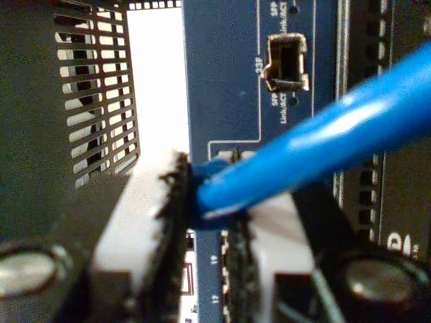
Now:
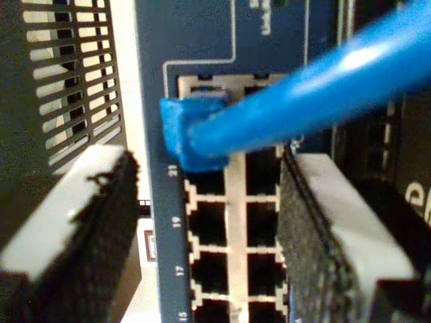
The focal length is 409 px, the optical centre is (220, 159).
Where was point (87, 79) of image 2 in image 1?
[110, 123]
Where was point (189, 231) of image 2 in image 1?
[223, 268]
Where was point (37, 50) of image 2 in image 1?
[70, 100]
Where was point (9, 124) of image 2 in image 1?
[46, 167]
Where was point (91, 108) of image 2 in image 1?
[113, 148]
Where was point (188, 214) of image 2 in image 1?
[223, 253]
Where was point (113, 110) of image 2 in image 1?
[131, 150]
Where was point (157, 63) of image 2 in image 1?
[203, 142]
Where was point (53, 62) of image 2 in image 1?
[83, 109]
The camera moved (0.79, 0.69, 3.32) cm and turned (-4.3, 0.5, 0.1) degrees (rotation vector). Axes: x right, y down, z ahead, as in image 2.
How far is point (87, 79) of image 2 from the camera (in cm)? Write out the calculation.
Same point in image 1: (110, 123)
Lens distortion: small
With the camera's turn undone = (110, 123) rotated by (4.3, -0.5, -0.1) degrees = (105, 92)
Shift in x = 105 - 87 = 18 px
Pixels from centre = 105 - 220 = -115 px
Depth = (focal length * move right - pixels from centre * move ahead) / shift = (409 * 0.79 - (-115) * 3.32) / 18 = (323.11 - (-381.8)) / 18 = 704.91 / 18 = 39.2 cm
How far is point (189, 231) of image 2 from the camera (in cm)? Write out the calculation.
Same point in image 1: (223, 268)
Lens distortion: small
With the camera's turn undone = (223, 268) rotated by (4.3, -0.5, -0.1) degrees = (220, 236)
Shift in x = 220 - 189 = 31 px
Pixels from centre = 220 - 220 = 0 px
Depth = (focal length * move right - pixels from centre * move ahead) / shift = (409 * 0.79 - 0 * 3.32) / 31 = (323.11 - 0) / 31 = 323.11 / 31 = 10.4 cm
